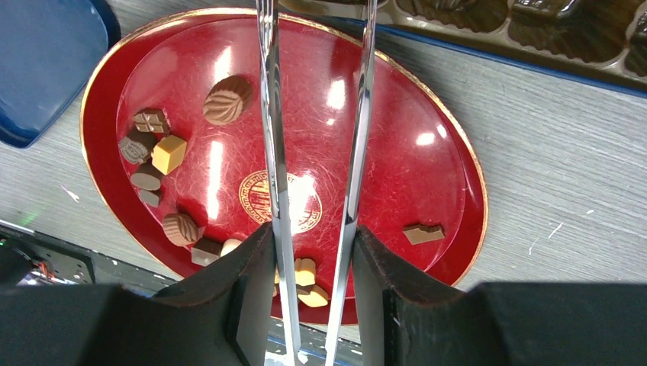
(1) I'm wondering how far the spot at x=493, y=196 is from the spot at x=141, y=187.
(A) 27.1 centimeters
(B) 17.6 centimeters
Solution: (A)
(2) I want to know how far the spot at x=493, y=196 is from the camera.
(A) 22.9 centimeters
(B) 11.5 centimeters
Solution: (A)
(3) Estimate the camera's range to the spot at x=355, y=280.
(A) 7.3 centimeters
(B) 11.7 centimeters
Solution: (B)
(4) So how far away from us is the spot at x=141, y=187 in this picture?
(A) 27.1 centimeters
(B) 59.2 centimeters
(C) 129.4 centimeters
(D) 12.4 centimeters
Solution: (A)
